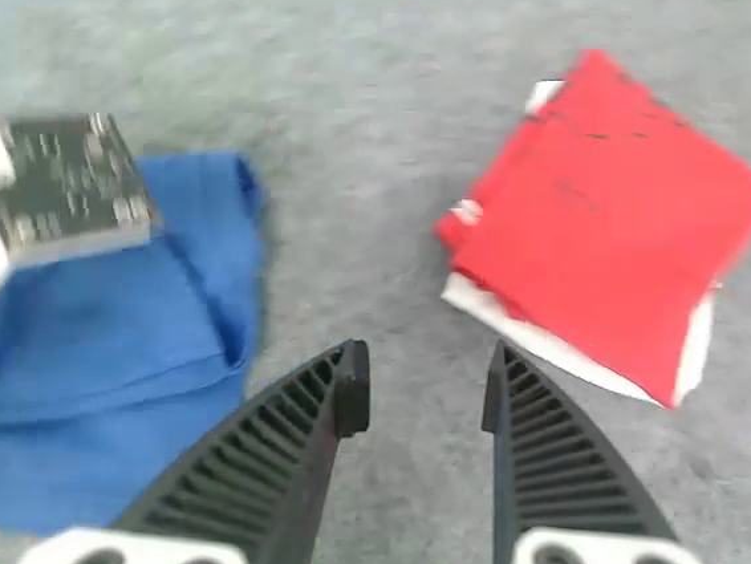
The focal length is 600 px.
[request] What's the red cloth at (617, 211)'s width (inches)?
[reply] 5.6 in
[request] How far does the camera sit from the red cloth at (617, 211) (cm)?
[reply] 35.1 cm
